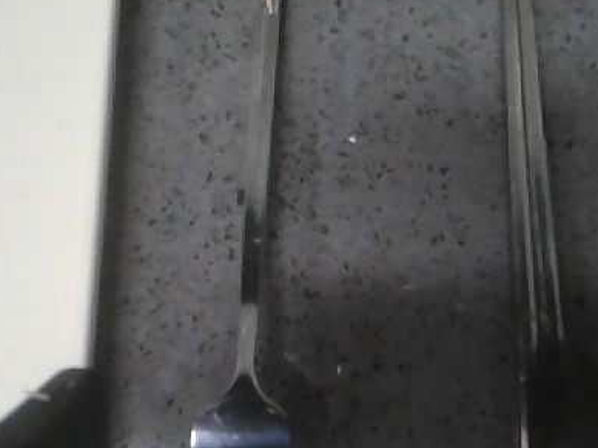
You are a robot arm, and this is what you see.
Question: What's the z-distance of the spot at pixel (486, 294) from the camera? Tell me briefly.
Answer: 202 mm.

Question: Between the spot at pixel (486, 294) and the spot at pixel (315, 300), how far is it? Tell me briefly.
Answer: 46 mm or so.

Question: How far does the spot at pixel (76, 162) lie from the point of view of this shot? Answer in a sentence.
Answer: The spot at pixel (76, 162) sits about 215 mm away.

